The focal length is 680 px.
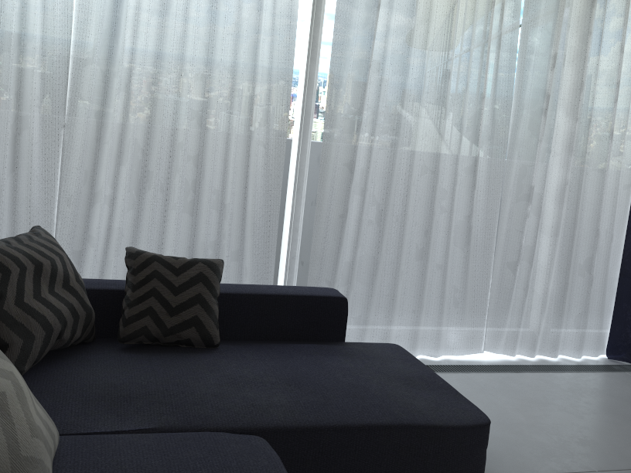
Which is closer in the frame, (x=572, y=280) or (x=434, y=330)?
(x=434, y=330)

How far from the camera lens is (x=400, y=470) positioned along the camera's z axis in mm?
2349

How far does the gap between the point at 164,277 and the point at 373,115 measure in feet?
4.92

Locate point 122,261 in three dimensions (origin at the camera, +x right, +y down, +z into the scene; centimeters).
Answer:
(-97, 12, 343)

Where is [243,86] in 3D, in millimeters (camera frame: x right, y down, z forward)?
(-373, -770, 3460)

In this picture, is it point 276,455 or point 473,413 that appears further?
point 473,413

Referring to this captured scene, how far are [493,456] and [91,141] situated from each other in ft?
7.48

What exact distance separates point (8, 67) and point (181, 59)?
805 millimetres

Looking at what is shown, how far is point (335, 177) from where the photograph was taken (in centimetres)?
366

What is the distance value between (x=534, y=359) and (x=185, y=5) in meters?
2.86

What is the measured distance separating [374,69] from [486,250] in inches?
48.7

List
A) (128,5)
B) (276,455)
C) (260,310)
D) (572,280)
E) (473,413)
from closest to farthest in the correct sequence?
1. (276,455)
2. (473,413)
3. (260,310)
4. (128,5)
5. (572,280)

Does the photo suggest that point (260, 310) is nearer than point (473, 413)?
No

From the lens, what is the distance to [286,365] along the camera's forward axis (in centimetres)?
265

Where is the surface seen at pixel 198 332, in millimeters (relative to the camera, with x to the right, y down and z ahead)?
(-458, 373, 2704)

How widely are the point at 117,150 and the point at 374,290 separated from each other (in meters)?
1.56

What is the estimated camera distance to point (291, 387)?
2.45 m

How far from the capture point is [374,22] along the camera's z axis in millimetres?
3471

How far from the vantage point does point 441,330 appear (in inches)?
157

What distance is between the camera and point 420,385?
2.70 m

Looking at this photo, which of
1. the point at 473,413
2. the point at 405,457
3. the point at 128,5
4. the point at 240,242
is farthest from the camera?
the point at 240,242

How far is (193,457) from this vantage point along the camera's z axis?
1.91 m

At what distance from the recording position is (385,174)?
3692mm
